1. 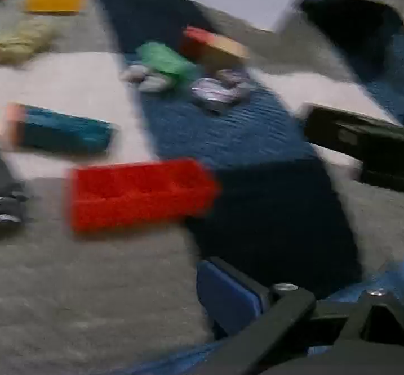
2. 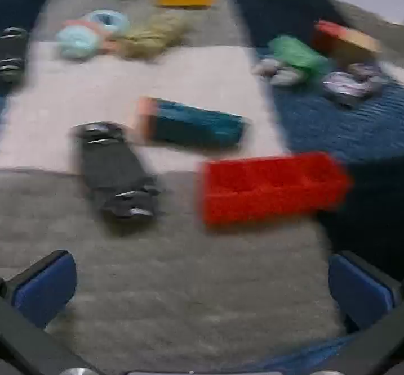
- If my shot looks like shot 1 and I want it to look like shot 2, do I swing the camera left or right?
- left
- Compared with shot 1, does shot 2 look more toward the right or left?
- left
